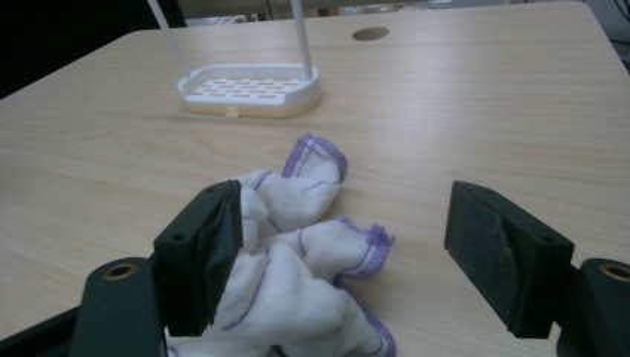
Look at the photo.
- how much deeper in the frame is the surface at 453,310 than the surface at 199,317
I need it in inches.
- 3.4 inches
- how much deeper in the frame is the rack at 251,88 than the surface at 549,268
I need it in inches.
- 11.3 inches
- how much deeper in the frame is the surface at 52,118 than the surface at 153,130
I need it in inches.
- 2.9 inches
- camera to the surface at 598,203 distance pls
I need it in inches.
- 7.2 inches
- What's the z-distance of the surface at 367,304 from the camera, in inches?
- 6.5 inches
